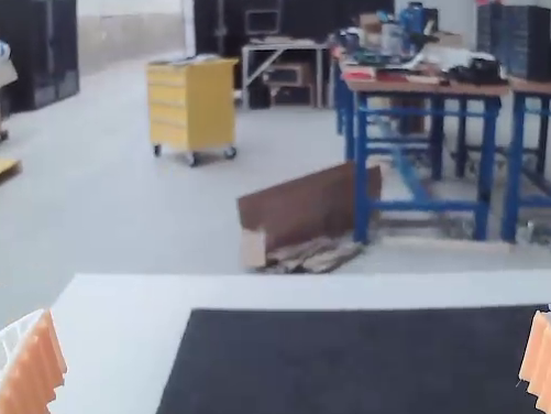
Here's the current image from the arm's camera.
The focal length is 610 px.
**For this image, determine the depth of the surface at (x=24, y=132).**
The depth is 654.3 cm.

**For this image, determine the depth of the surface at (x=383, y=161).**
The depth is 447.4 cm.

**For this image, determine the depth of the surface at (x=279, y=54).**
The depth is 724.5 cm.

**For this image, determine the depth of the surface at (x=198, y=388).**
The depth is 76.0 cm.

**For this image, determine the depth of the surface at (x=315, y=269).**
The depth is 278.4 cm.

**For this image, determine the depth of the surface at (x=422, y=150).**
The depth is 472.6 cm.

